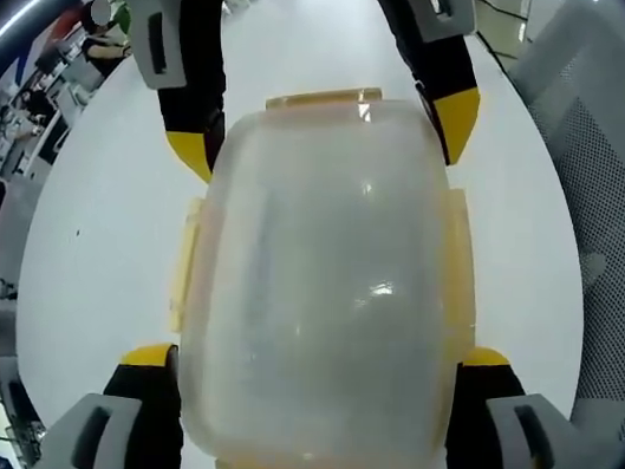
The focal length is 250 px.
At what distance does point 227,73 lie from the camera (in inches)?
11.05

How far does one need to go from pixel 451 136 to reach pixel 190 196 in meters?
0.210

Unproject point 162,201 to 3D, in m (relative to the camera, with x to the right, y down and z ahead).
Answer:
(-0.153, -0.033, 0.221)

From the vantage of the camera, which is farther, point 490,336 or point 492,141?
point 492,141

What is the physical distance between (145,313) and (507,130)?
361mm

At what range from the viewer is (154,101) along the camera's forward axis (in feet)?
1.082

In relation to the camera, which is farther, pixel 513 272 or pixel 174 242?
pixel 174 242

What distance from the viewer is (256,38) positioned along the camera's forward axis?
1.016 ft

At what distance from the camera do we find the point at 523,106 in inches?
6.25

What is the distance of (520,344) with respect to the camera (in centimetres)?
10.7

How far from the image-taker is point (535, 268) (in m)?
0.119

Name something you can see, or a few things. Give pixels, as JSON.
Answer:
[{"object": "grey mesh chair", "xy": [616, 216]}, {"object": "white table", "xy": [96, 240]}, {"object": "clear plastic container", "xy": [326, 287]}]

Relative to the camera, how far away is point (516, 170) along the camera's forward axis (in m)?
0.143

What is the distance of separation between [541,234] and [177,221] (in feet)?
0.979

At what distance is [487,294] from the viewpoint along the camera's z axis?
0.125 m

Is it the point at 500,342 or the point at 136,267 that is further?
the point at 136,267

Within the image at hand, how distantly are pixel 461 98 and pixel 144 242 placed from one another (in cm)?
26.9

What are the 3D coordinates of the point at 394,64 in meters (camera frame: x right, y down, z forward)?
(0.084, -0.181, 0.211)
